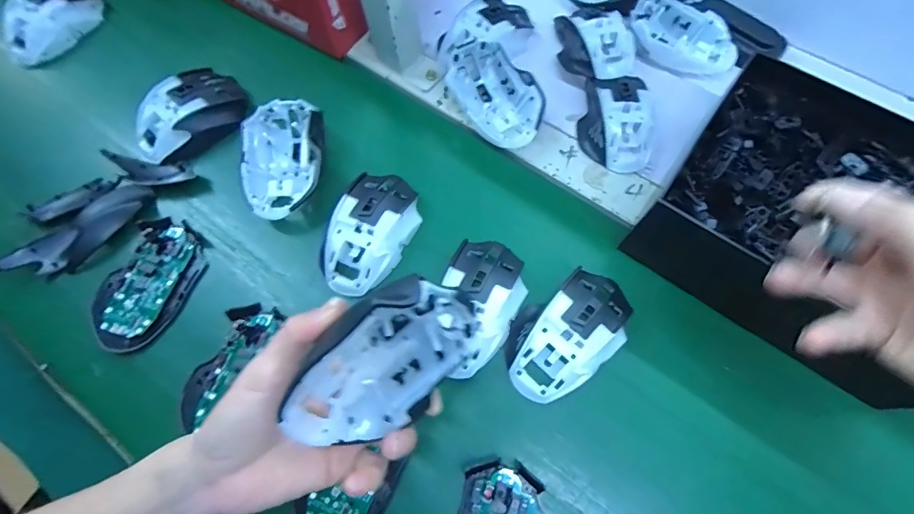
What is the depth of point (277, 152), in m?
0.38
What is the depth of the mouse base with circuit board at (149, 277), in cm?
37.9
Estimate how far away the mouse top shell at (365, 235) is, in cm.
37.0
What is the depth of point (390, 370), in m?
0.21
